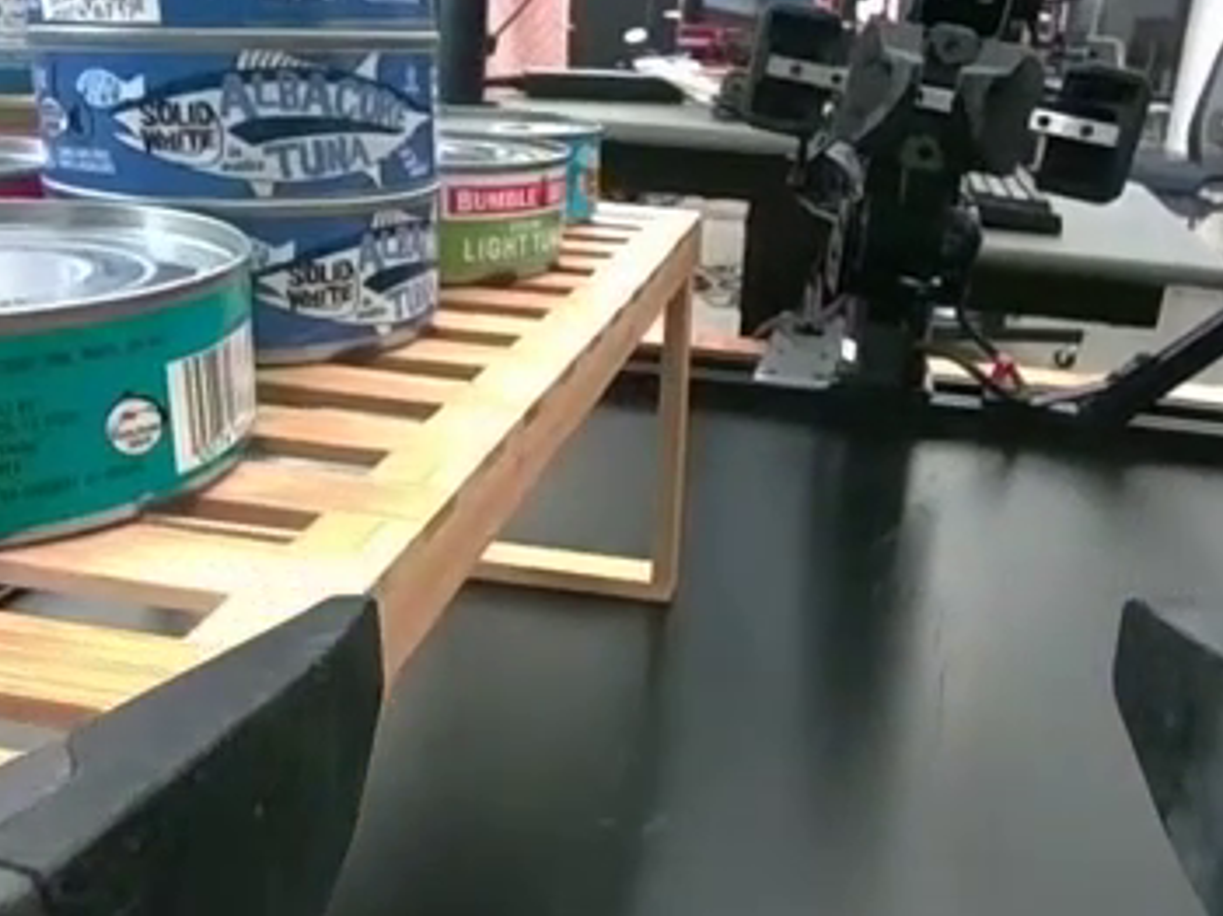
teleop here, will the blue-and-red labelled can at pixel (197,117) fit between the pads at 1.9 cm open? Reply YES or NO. NO
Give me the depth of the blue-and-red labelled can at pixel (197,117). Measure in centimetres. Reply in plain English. Estimated at 21.2 cm.
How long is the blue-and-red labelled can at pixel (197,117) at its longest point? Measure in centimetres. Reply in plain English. About 7.7 cm, I think.
